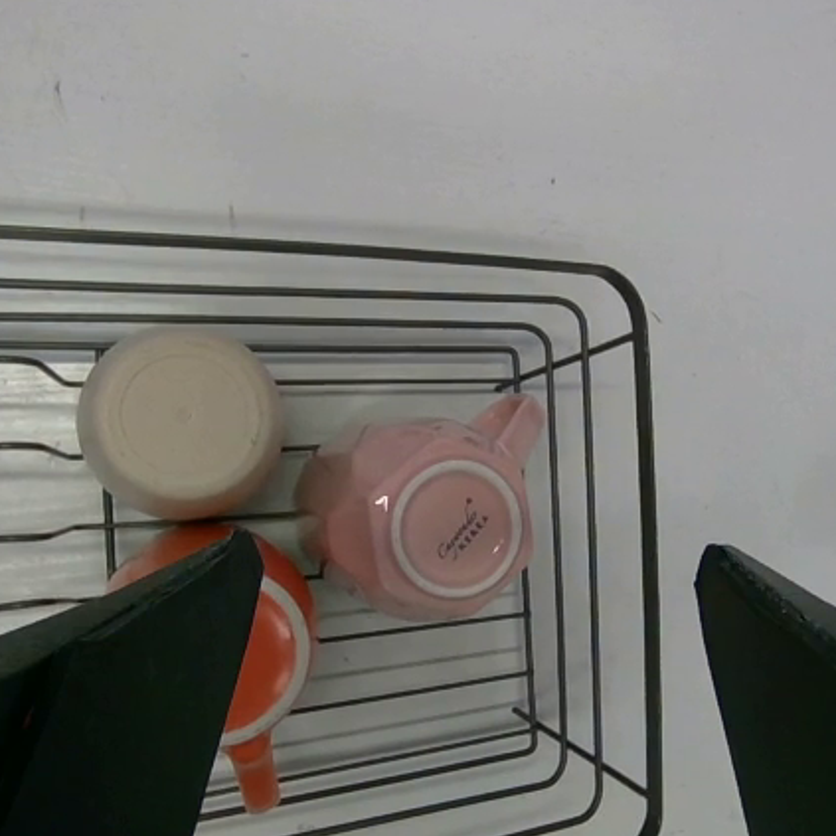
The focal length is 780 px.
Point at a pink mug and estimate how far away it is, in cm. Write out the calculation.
Position in the image: (416, 520)
Edge pixels: (412, 422), (453, 617)
Apparent size = √((453 - 412)² + (617 - 422)²) = 199 px
True size ≈ 7.1 cm
Distance = focal length · true size / apparent size = 780 · 7.1 / 199 = 27.8 cm
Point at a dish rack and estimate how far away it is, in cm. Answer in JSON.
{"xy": [467, 761], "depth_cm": 40.9}
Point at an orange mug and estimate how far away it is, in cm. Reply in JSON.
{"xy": [269, 678], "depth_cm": 25.0}
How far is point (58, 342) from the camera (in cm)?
33.9
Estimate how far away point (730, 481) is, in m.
0.475
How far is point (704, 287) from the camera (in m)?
0.469
